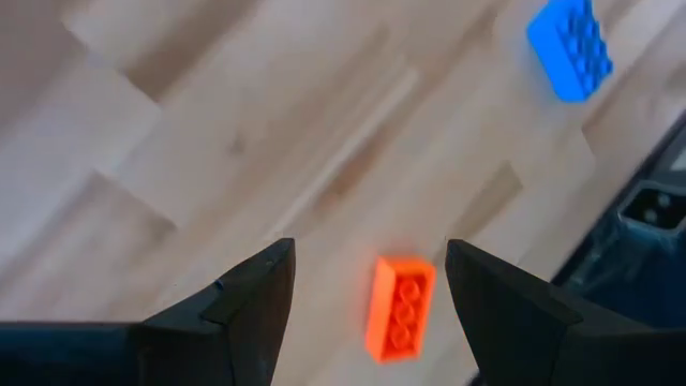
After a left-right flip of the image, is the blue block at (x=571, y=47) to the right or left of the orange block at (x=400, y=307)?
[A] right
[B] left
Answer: B
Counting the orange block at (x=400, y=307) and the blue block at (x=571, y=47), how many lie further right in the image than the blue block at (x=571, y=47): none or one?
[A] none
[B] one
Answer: A
